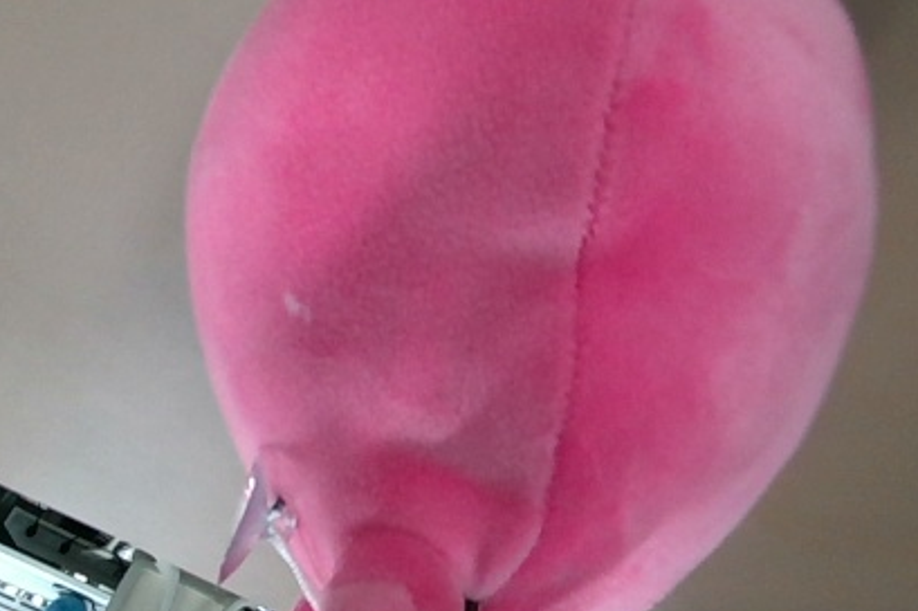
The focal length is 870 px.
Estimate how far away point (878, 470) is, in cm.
58.3
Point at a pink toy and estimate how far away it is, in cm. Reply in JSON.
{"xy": [526, 257], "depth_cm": 15.5}
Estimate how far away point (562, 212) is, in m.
0.16
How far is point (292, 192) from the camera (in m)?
0.16
